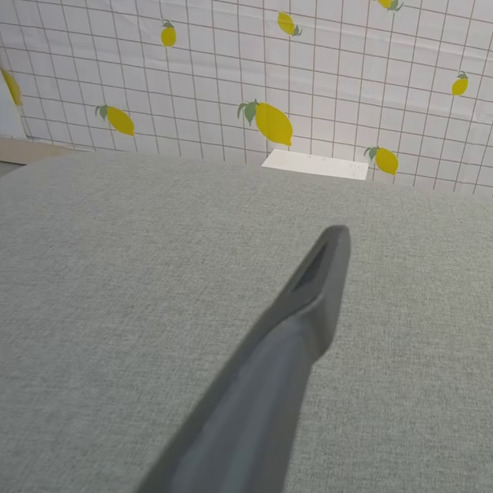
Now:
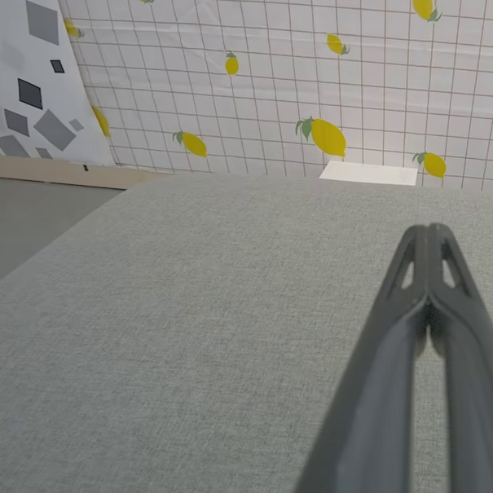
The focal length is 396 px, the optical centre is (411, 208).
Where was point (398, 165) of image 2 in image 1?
[349, 159]
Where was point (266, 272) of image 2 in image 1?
[183, 271]
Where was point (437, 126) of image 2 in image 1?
[392, 121]
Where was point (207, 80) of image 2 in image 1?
[139, 50]
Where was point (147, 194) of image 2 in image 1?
[48, 171]
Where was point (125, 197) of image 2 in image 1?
[21, 174]
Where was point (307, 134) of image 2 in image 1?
[250, 118]
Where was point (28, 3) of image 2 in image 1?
out of view
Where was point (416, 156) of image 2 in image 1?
[368, 151]
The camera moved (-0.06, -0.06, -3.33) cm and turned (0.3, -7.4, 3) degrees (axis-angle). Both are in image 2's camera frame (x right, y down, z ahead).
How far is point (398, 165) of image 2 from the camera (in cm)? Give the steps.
Match in image 1: (349, 159)
Lens distortion: small
Without the rotation = (349, 159) rotated by (-0.3, 7.4, -3) degrees = (398, 164)
Shift in y = 164 - 165 = -1 px, too small to triangulate
Estimated depth ~ 98.1 cm
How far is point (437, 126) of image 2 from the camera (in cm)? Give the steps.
Match in image 1: (392, 121)
Lens distortion: small
Without the rotation = (392, 121) rotated by (-0.3, 7.4, -3) degrees = (439, 123)
Shift in y = 123 - 126 = -3 px, too small to triangulate
Estimated depth ~ 92.0 cm
